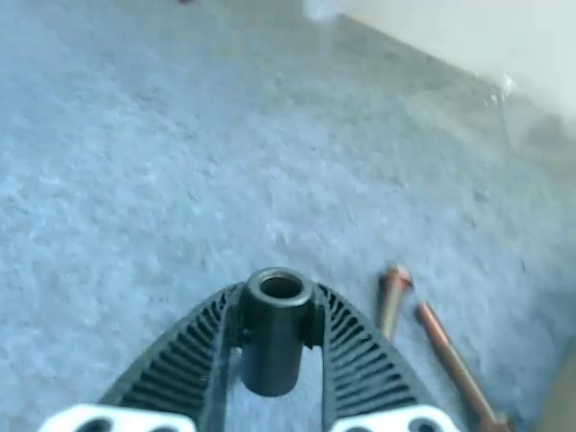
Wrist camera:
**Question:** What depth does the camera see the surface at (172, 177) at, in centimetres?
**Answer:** 28.0 cm.

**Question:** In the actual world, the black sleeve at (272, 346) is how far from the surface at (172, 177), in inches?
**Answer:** 7.6 in or so.

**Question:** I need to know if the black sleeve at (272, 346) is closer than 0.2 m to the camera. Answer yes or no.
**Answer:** Yes.

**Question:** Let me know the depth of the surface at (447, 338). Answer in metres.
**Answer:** Its depth is about 0.214 m.

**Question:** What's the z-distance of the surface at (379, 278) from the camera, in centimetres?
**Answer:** The surface at (379, 278) sits about 24.3 cm away.

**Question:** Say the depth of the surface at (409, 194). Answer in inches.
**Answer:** Its depth is about 11.7 in.

